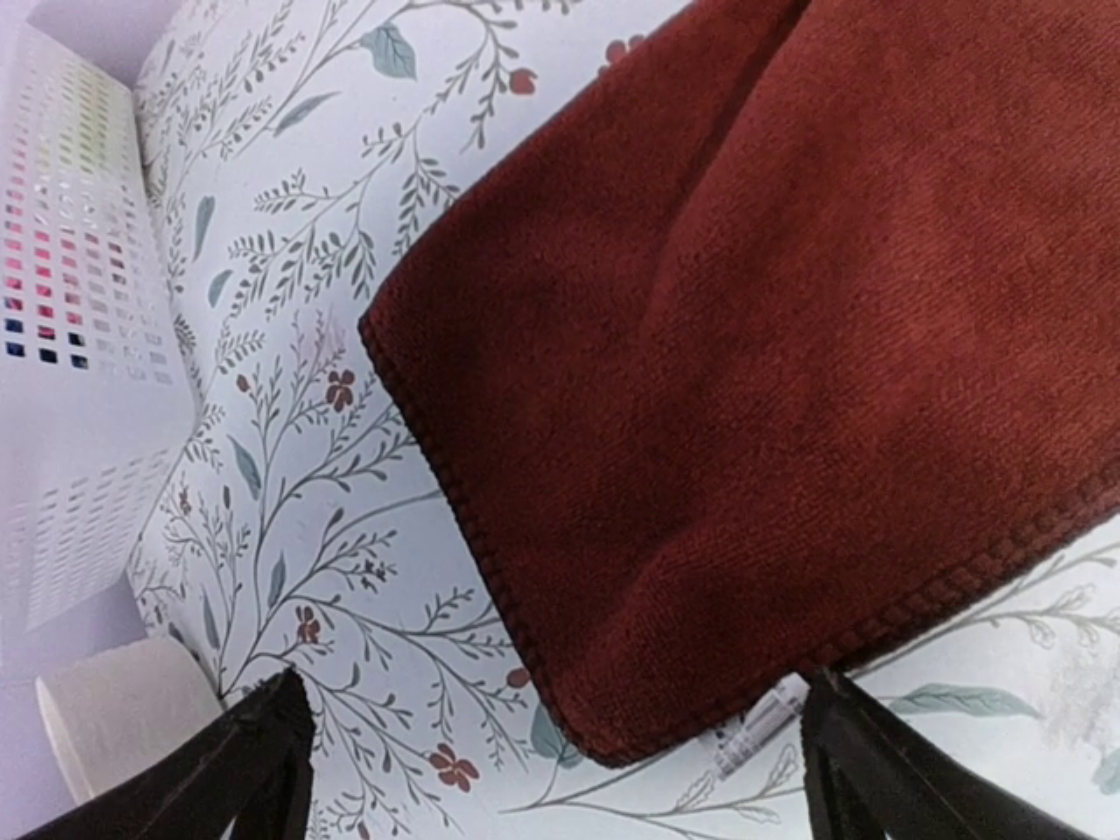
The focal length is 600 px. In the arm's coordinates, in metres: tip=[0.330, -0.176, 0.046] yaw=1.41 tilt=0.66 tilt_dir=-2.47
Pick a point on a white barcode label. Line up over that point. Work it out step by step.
White barcode label: pixel (783, 704)
Going straight down, the gripper lands at: (615, 663)
Gap right in the image ≈ 0.034 m
Gap up in the image ≈ -0.005 m
Image right, in the arm's axes = (cos(yaw), sin(yaw)) = (cos(1.41), sin(1.41)) = (0.160, 0.987)
Image up, in the arm's axes = (-sin(yaw), cos(yaw)) = (-0.987, 0.160)
Move = gap right × image right + gap up × image up = 0.034 × (0.160, 0.987) + (-0.005) × (-0.987, 0.160) = (0.010, 0.033) m
New position = tip + move = (0.330, -0.176) + (0.010, 0.033) = (0.340, -0.143) m
Distance to move = √(0.010² + 0.033²) = 0.034 m
Lined up before moving (within 0.02 m)? 0.034 ≥ 0.02, so no
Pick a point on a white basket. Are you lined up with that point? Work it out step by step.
White basket: pixel (95, 392)
Going straight down, the gripper lands at: (615, 663)
Gap right in the image ≈ -0.188 m
Gap up in the image ≈ 0.059 m
Image right, in the arm's axes = (cos(yaw), sin(yaw)) = (cos(1.41), sin(1.41)) = (0.160, 0.987)
Image up, in the arm's axes = (-sin(yaw), cos(yaw)) = (-0.987, 0.160)
Move = gap right × image right + gap up × image up = -0.188 × (0.160, 0.987) + 0.059 × (-0.987, 0.160) = (-0.088, -0.176) m
New position = tip + move = (0.330, -0.176) + (-0.088, -0.176) = (0.242, -0.352) m
Distance to move = √((-0.088)² + (-0.176)²) = 0.197 m
Lined up (within 0.02 m)? 0.197 ≥ 0.02, so no
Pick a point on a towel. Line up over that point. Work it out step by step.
Towel: pixel (748, 366)
Going straight down, the gripper lands at: (615, 663)
Gap right in the image ≈ 0.024 m
Gap up in the image ≈ 0.060 m
Image right, in the arm's axes = (cos(yaw), sin(yaw)) = (cos(1.41), sin(1.41)) = (0.160, 0.987)
Image up, in the arm's axes = (-sin(yaw), cos(yaw)) = (-0.987, 0.160)
Move = gap right × image right + gap up × image up = 0.024 × (0.160, 0.987) + 0.060 × (-0.987, 0.160) = (-0.055, 0.033) m
New position = tip + move = (0.330, -0.176) + (-0.055, 0.033) = (0.275, -0.143) m
Distance to move = √((-0.055)² + 0.033²) = 0.064 m
Lined up before moving (within 0.02 m)? 0.064 ≥ 0.02, so no
